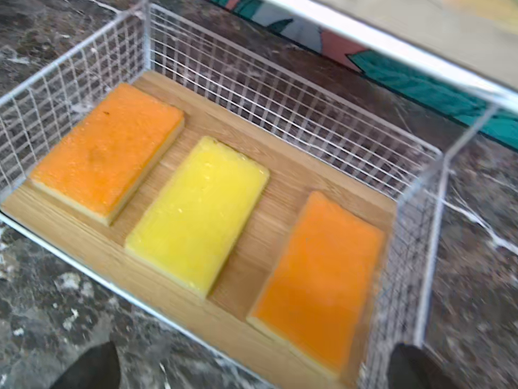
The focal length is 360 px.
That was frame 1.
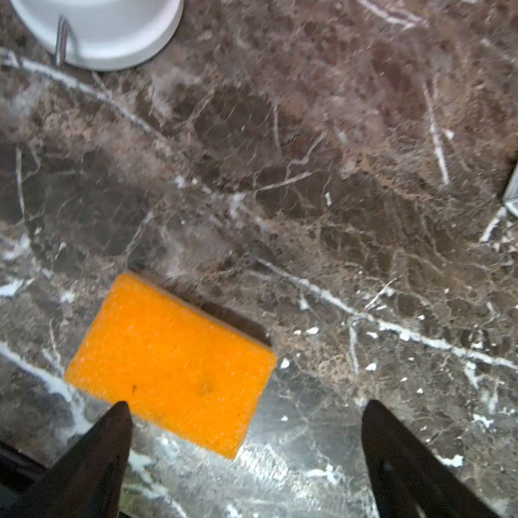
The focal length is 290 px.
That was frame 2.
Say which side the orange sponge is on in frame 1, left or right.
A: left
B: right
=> A
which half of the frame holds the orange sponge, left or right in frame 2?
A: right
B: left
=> B
